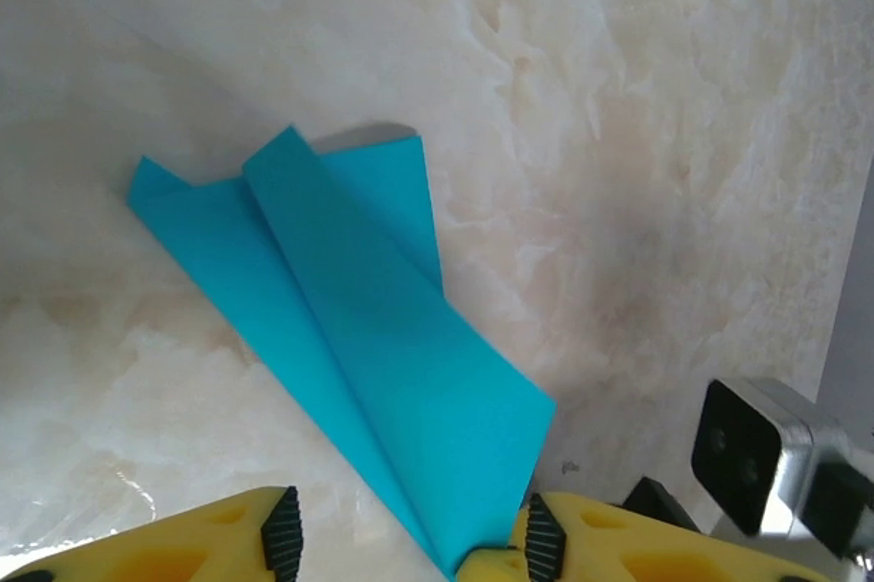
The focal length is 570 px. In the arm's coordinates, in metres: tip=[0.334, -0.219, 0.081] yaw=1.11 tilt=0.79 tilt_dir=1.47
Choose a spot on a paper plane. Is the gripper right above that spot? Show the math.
Paper plane: at (377, 378)
Where the gripper would land: (233, 408)
Gap right in the picture ≈ 0.034 m
Gap up in the picture ≈ 0.005 m
Picture right, in the arm's axes = (cos(yaw), sin(yaw)) = (cos(1.11), sin(1.11)) = (0.445, 0.896)
Picture up, in the arm's axes = (-sin(yaw), cos(yaw)) = (-0.896, 0.445)
Move = gap right × picture right + gap up × picture up = 0.034 × (0.445, 0.896) + 0.005 × (-0.896, 0.445) = (0.011, 0.033) m
Target = tip + move = (0.334, -0.219) + (0.011, 0.033) = (0.345, -0.186) m
Distance to move = √(0.011² + 0.033²) = 0.035 m
Lined up (within 0.02 m)? 0.035 ≥ 0.02, so no
